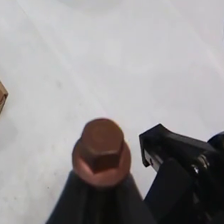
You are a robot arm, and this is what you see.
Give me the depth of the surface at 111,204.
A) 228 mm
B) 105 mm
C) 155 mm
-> B
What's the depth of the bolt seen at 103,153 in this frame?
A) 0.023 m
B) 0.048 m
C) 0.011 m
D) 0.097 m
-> D
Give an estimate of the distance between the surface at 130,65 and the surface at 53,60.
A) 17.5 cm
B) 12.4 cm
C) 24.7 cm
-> B
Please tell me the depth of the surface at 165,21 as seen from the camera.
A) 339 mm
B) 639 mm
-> B
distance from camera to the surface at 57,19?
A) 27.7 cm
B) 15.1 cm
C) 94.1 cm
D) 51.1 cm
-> D
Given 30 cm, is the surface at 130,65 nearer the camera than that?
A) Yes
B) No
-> B
